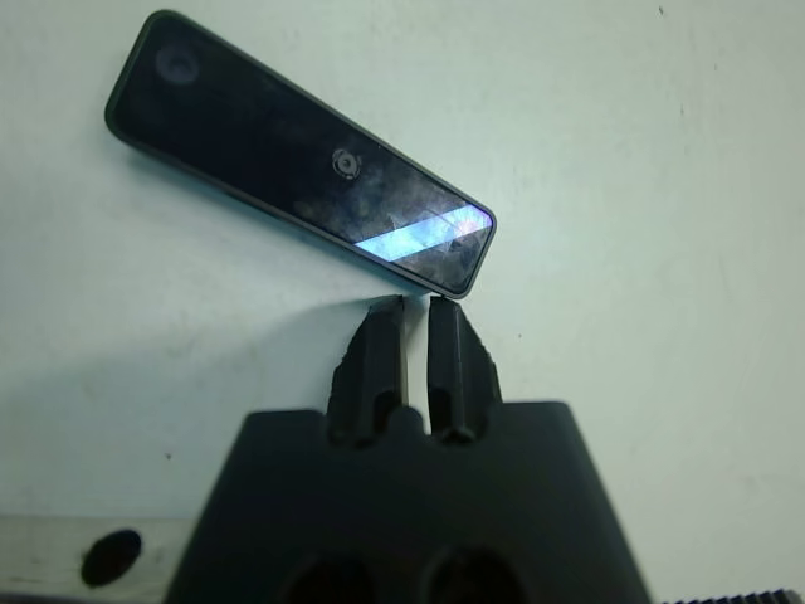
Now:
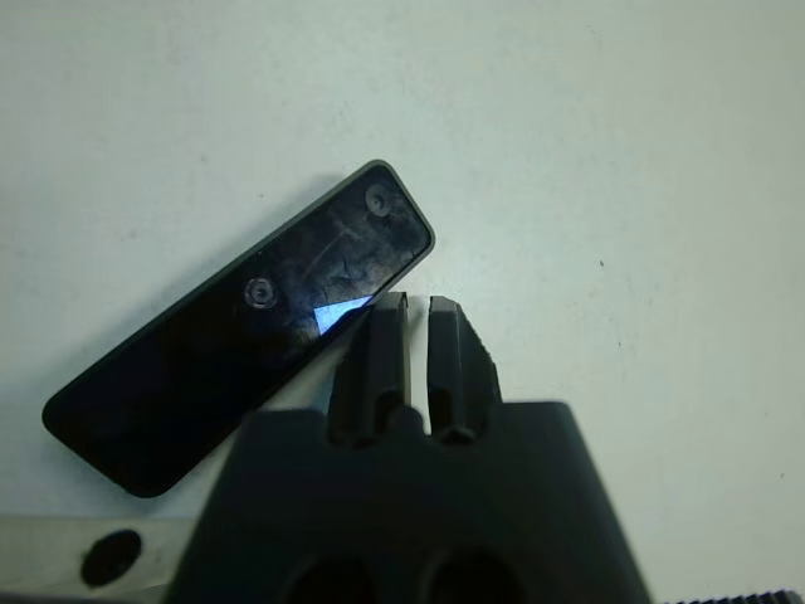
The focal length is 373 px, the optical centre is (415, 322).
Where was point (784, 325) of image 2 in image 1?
out of view
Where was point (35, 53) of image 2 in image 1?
out of view
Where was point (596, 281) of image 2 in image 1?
[630, 24]
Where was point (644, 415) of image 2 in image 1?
[684, 187]
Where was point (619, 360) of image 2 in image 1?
[657, 119]
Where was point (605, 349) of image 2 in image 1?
[642, 104]
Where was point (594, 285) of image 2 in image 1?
[628, 28]
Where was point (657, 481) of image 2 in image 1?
[697, 261]
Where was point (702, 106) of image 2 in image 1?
out of view
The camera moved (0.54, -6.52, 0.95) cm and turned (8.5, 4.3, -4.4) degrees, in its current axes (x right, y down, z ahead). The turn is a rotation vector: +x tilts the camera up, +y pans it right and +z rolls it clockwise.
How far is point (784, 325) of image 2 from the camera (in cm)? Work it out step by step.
In image 1: out of view, so can't triangulate
Estimated depth: about 21.7 cm
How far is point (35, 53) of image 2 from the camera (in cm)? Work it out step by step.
In image 1: out of view, so can't triangulate
Estimated depth: about 6.9 cm
